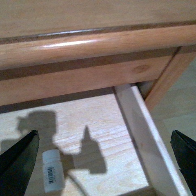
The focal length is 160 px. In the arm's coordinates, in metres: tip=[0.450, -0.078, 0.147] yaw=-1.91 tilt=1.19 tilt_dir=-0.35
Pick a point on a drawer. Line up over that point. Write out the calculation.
Drawer: pixel (139, 130)
Where the gripper would land: (90, 190)
Gap right in the image ~ 0.079 m
Gap up in the image ~ 0.084 m
Image right, in the arm's axes = (cos(yaw), sin(yaw)) = (cos(-1.91), sin(-1.91)) = (-0.333, -0.943)
Image up, in the arm's axes = (-sin(yaw), cos(yaw)) = (0.943, -0.333)
Move = gap right * image right + gap up * image up = 0.079 * (-0.333, -0.943) + 0.084 * (0.943, -0.333) = (0.053, -0.102) m
Target = tip + move = (0.450, -0.078) + (0.053, -0.102) = (0.503, -0.180) m
Length of the move = sqrt(0.053**2 + (-0.102)**2) = 0.115 m
Lined up to begin with (within 0.02 m)? 0.115 >= 0.02, so no
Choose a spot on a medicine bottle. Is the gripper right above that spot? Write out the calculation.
Medicine bottle: pixel (53, 170)
Where the gripper would land: (90, 190)
Gap right in the image ~ -0.055 m
Gap up in the image ~ 0.019 m
Image right, in the arm's axes = (cos(yaw), sin(yaw)) = (cos(-1.91), sin(-1.91)) = (-0.333, -0.943)
Image up, in the arm's axes = (-sin(yaw), cos(yaw)) = (0.943, -0.333)
Move = gap right * image right + gap up * image up = -0.055 * (-0.333, -0.943) + 0.019 * (0.943, -0.333) = (0.036, 0.046) m
Target = tip + move = (0.450, -0.078) + (0.036, 0.046) = (0.486, -0.032) m
Length of the move = sqrt(0.036**2 + 0.046**2) = 0.058 m
Lined up (within 0.02 m)? 0.058 >= 0.02, so no
